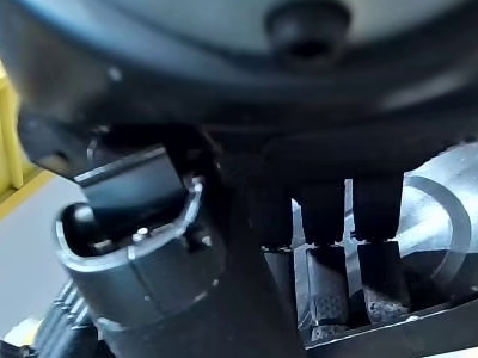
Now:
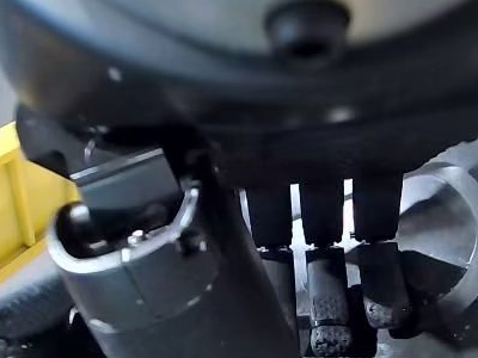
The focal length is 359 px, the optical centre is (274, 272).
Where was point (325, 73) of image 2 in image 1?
on the gripper
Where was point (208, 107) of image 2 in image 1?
on the gripper
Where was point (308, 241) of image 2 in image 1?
moved
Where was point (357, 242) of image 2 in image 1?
moved
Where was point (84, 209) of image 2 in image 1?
on the gripper
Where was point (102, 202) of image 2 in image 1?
on the gripper
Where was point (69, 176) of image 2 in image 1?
on the gripper
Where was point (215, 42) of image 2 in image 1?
on the gripper
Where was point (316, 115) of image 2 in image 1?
on the gripper
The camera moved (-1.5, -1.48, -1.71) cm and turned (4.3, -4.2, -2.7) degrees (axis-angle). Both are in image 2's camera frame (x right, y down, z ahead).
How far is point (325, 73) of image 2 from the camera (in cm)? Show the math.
Match in image 1: it moves with the camera, so can't triangulate
Depth: about 4.8 cm
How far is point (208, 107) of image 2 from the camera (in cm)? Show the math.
Match in image 1: it moves with the camera, so can't triangulate
Depth: about 5.3 cm
